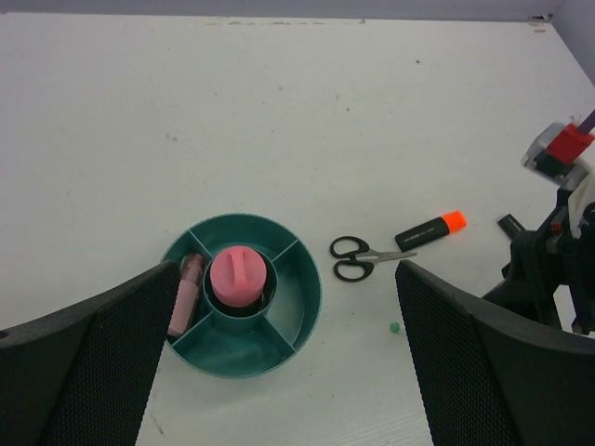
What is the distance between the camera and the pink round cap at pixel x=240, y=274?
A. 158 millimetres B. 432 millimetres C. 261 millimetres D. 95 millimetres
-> C. 261 millimetres
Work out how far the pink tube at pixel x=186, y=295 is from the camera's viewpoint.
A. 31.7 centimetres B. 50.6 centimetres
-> A. 31.7 centimetres
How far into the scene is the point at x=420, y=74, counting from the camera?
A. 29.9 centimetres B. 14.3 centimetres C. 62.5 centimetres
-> C. 62.5 centimetres
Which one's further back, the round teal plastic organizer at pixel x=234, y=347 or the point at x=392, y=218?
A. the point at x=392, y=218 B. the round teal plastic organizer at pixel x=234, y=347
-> A. the point at x=392, y=218
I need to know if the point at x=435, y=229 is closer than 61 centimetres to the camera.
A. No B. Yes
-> B. Yes
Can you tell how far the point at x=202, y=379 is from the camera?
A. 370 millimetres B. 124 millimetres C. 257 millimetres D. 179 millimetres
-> A. 370 millimetres
